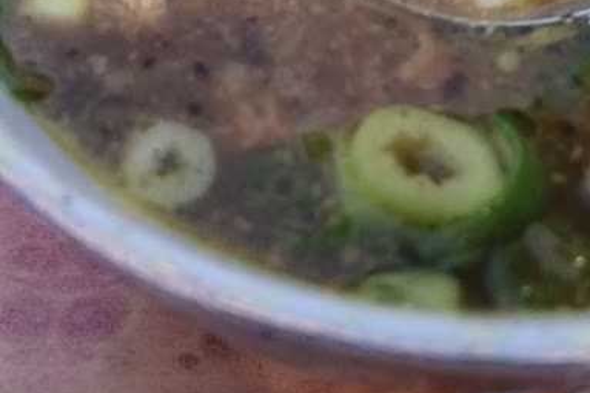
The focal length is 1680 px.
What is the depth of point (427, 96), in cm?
20.3
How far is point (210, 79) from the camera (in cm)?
20.4
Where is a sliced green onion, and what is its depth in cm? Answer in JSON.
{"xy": [439, 181], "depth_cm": 19.4}
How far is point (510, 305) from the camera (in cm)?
18.1
